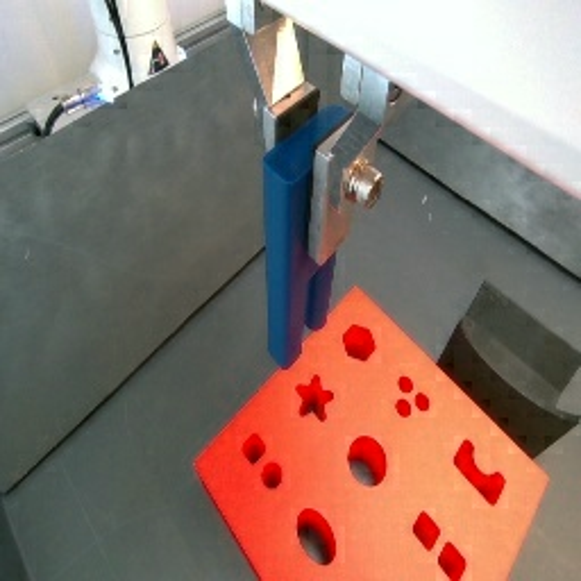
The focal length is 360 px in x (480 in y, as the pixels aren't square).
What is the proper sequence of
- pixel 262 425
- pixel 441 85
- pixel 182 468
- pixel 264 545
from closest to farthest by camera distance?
pixel 441 85
pixel 264 545
pixel 262 425
pixel 182 468

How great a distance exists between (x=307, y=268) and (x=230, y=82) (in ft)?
1.212

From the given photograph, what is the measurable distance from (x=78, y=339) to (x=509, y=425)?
0.463m

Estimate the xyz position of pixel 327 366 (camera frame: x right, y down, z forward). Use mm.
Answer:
(46, 57, 370)

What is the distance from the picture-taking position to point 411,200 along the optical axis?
56.1 centimetres

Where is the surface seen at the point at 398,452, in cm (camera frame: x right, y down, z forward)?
(10.6, 11.1, 32.8)

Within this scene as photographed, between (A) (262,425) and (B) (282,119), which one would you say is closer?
(B) (282,119)

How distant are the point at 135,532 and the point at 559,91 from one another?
1.291ft

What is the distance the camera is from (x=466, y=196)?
555mm

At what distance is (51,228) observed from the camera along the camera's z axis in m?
0.336

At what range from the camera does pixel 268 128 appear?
130mm

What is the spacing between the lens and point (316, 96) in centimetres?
13.7

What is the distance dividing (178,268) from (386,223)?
0.308 meters

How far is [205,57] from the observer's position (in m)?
0.434

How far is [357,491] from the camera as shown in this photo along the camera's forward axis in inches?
12.31

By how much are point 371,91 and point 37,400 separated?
1.283 ft

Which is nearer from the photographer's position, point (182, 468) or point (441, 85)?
point (441, 85)

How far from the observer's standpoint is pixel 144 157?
39.5 centimetres

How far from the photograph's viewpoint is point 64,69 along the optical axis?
2.187ft

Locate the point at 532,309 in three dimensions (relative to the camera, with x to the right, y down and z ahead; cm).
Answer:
(32.8, 1.7, 46.5)

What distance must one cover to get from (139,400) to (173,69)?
28.8 centimetres

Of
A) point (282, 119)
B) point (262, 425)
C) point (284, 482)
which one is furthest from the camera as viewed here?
point (262, 425)

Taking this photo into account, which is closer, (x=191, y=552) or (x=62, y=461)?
(x=191, y=552)
